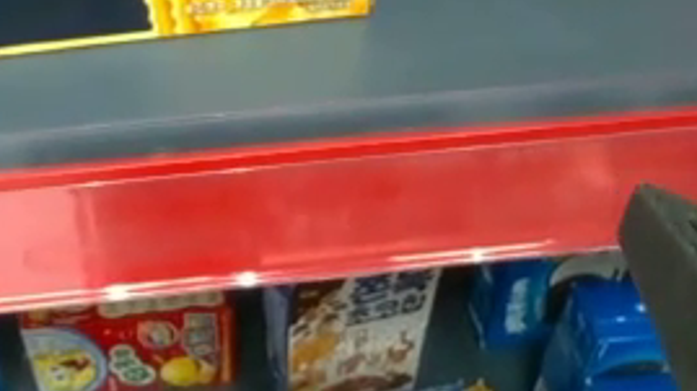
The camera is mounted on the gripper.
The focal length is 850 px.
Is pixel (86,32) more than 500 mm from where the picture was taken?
No.
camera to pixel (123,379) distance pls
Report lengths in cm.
59.2
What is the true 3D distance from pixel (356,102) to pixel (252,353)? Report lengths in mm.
420
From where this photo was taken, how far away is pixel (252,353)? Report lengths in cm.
63.4
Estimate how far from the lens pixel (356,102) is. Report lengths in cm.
24.7
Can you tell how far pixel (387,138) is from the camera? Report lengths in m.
0.245
